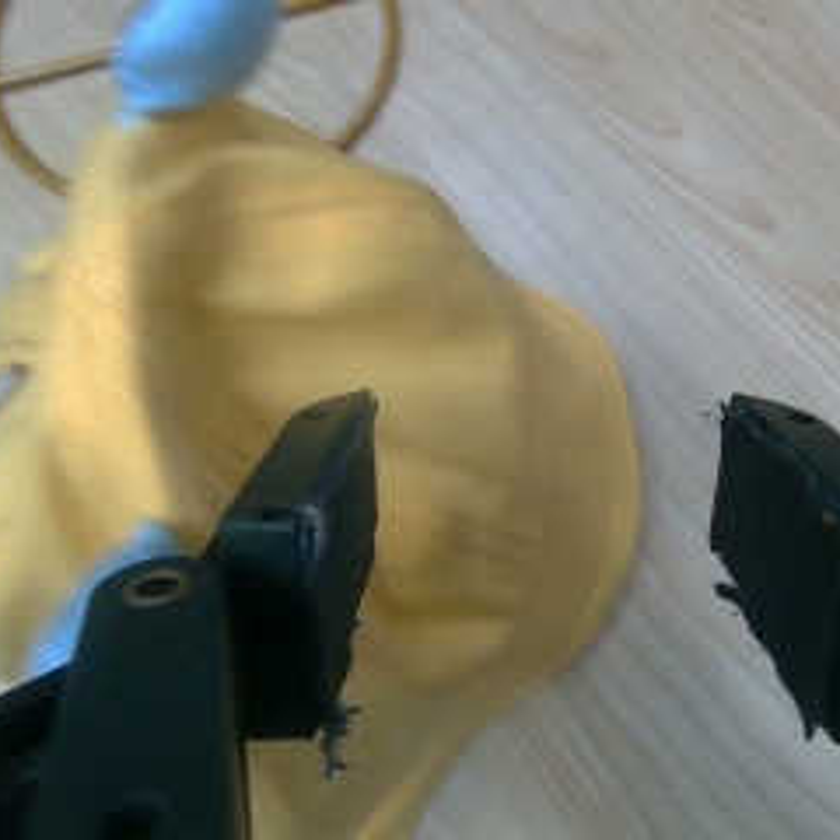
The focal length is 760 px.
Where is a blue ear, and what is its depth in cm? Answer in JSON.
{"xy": [190, 47], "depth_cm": 13.2}
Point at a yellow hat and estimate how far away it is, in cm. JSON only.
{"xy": [264, 278], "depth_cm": 13.0}
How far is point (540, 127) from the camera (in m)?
0.285
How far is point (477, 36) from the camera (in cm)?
29.7
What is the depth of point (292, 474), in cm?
8.1
